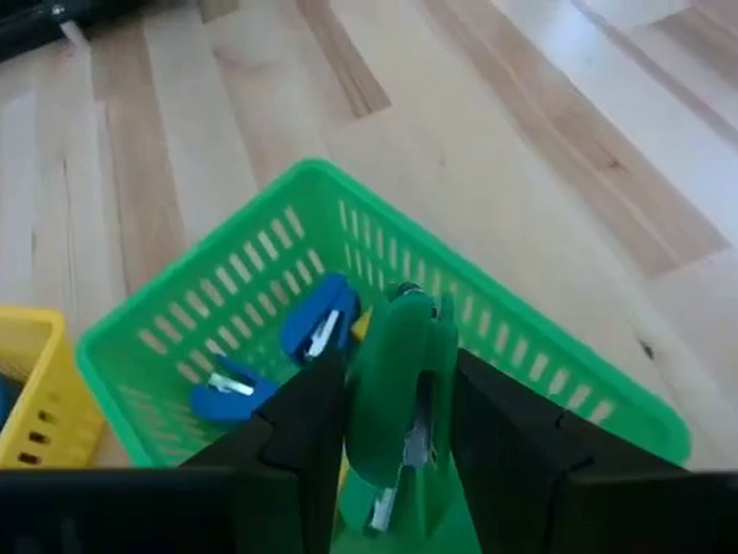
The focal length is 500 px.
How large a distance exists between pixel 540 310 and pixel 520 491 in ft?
0.479

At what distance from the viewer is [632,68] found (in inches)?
10.59

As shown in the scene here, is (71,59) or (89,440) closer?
(89,440)

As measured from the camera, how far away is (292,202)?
0.634 ft

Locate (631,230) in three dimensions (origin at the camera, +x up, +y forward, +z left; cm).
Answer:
(2.0, 21.9, -11.4)

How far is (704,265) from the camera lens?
20.6 centimetres

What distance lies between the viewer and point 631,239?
21.7 cm

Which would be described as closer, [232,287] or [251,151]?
[232,287]

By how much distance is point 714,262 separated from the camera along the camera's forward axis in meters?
0.206

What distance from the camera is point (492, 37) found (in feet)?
0.984

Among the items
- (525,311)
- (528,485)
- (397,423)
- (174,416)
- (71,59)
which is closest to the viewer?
(528,485)

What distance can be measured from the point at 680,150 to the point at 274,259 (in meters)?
0.195

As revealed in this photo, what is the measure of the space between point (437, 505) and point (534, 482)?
11.4 cm

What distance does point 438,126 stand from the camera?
269mm

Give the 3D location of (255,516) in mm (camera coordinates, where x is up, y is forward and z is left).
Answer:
(-19, 39, 9)

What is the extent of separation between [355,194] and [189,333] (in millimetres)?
83

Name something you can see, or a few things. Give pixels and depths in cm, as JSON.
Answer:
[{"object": "green bin", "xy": [166, 331], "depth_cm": 18.2}]

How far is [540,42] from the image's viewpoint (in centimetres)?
29.1
